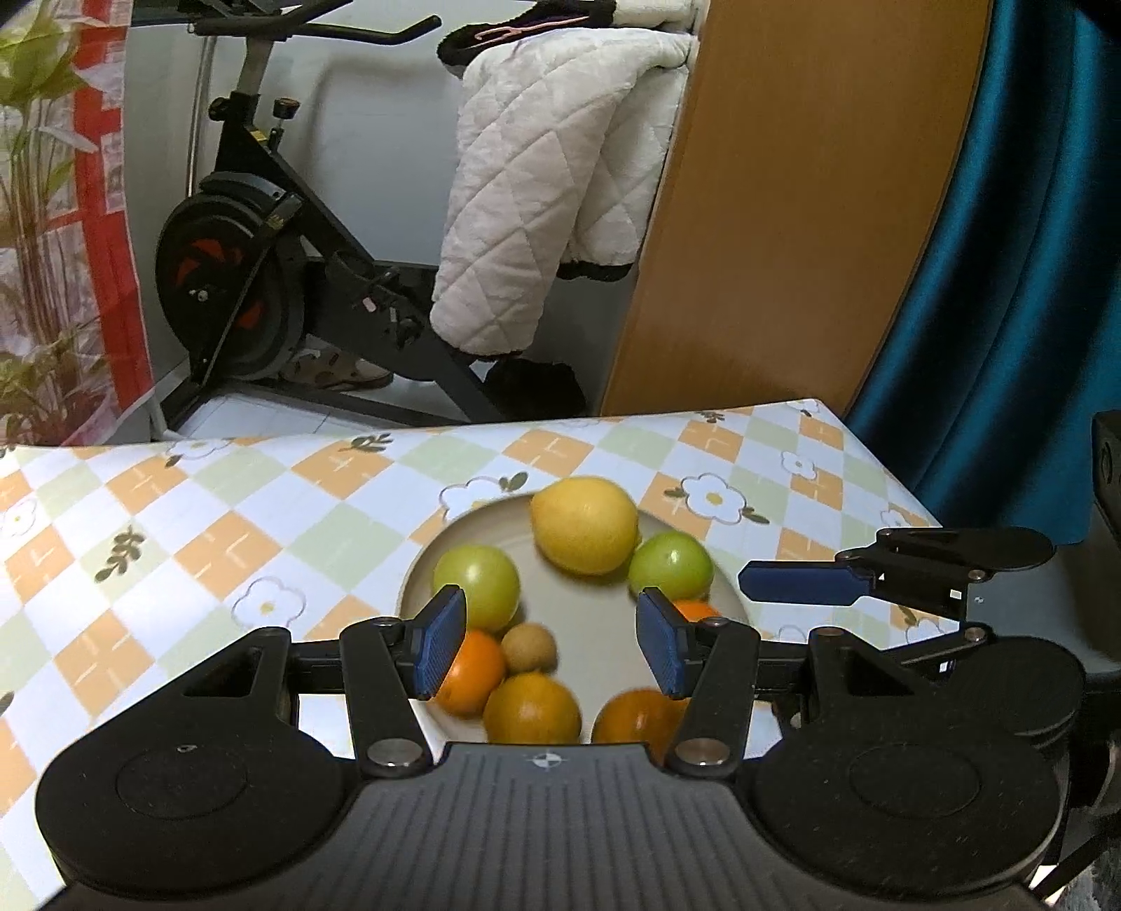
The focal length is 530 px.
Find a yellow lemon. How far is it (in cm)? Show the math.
Pixel: (586, 520)
Edge pixels: (533, 527), (637, 524)
Span in pixels = sqrt((637 - 533)**2 + (527 - 524)**2) = 104 px
Real span ~ 6.0 cm
Depth = focal length * real span / span in pixels = 530 * 6.0 / 104 = 30.6 cm
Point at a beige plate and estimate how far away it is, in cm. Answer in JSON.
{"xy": [589, 618], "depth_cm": 29.3}
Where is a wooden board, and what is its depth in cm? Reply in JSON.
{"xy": [823, 121], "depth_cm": 39.0}
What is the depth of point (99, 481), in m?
0.29
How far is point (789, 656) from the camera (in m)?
0.10
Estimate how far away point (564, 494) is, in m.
0.30
